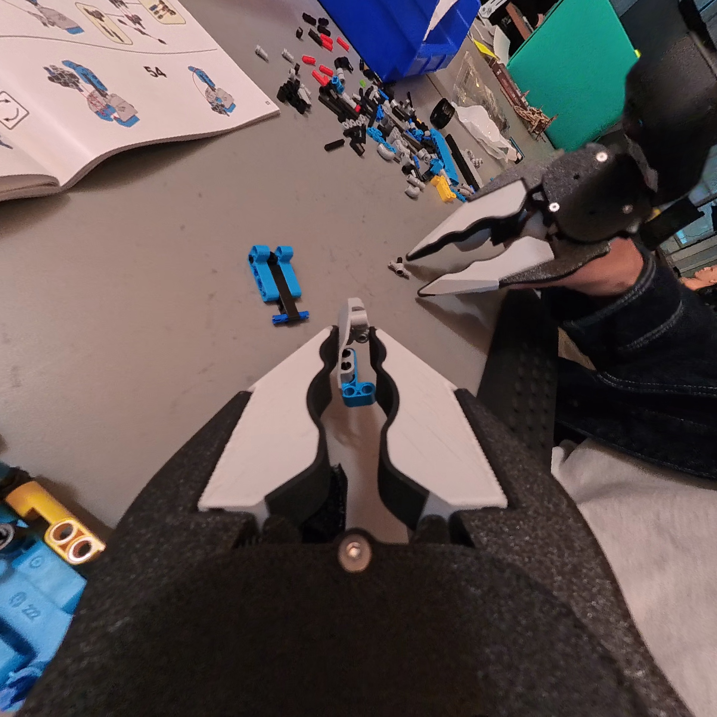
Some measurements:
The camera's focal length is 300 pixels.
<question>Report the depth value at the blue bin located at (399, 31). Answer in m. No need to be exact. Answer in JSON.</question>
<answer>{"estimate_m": 0.34}</answer>
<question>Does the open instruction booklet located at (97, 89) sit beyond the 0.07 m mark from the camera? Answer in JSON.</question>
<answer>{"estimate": true}</answer>
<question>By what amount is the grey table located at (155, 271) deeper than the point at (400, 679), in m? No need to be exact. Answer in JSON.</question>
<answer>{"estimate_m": 0.11}</answer>
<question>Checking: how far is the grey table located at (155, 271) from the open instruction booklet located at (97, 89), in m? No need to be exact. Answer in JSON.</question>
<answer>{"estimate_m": 0.10}</answer>
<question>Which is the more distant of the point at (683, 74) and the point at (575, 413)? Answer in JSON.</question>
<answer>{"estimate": "point at (575, 413)"}</answer>
